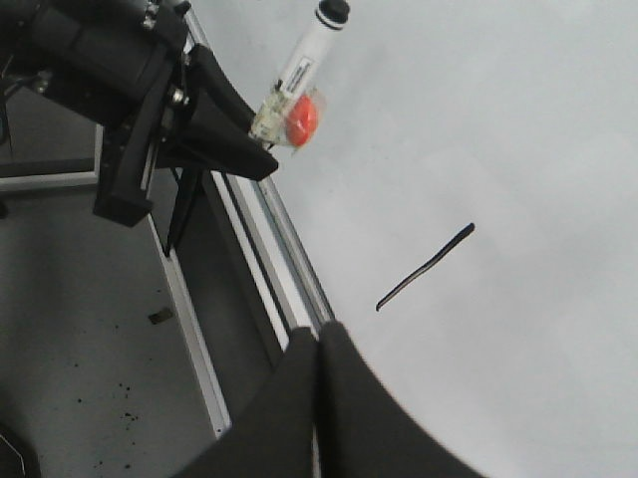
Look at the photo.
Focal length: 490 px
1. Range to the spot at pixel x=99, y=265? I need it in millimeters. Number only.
1210
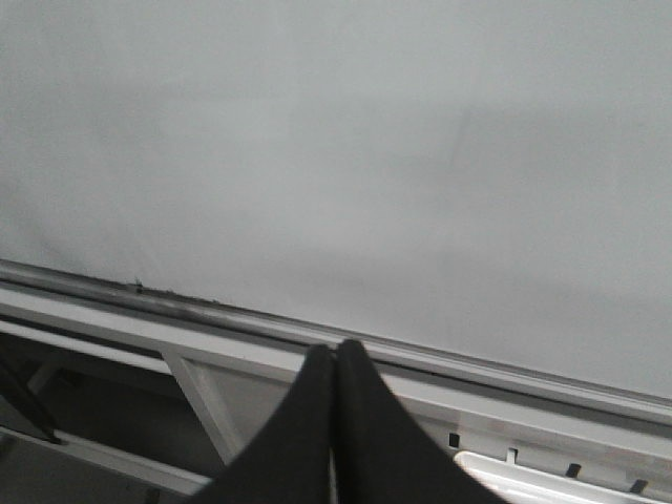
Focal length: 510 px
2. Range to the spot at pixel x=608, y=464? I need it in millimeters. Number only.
331
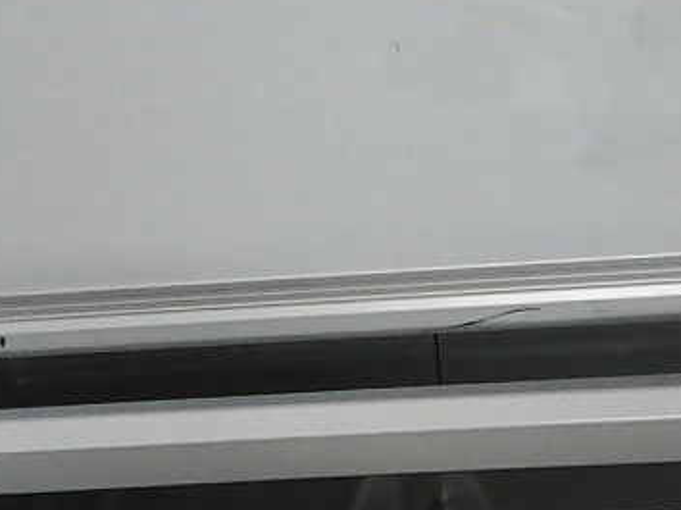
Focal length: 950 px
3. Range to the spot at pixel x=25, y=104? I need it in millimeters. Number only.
240
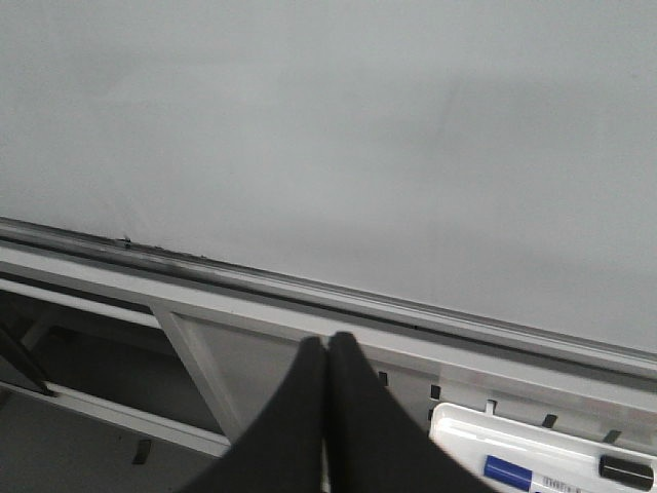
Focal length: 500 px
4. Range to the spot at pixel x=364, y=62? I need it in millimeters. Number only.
192
